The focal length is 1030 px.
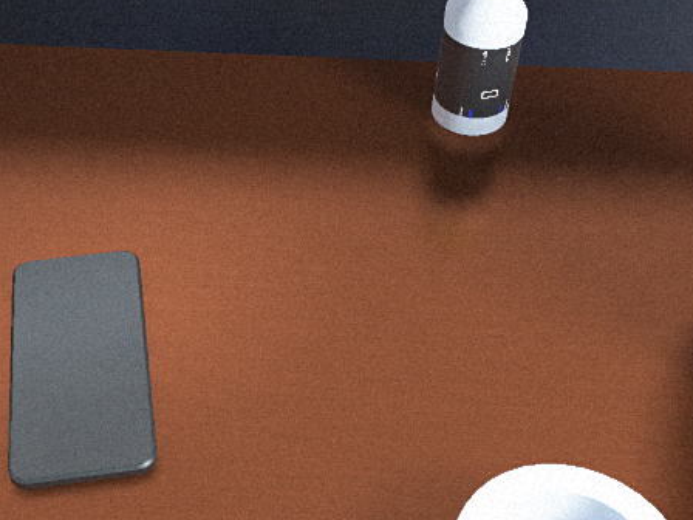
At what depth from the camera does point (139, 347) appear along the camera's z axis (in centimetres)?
57.6

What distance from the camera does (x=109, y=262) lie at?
0.620m

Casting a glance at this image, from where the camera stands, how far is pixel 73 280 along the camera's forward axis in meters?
0.608

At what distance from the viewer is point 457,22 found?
679 mm

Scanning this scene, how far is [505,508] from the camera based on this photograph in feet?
1.553

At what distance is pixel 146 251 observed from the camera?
640 mm

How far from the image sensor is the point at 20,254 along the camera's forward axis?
2.075 feet
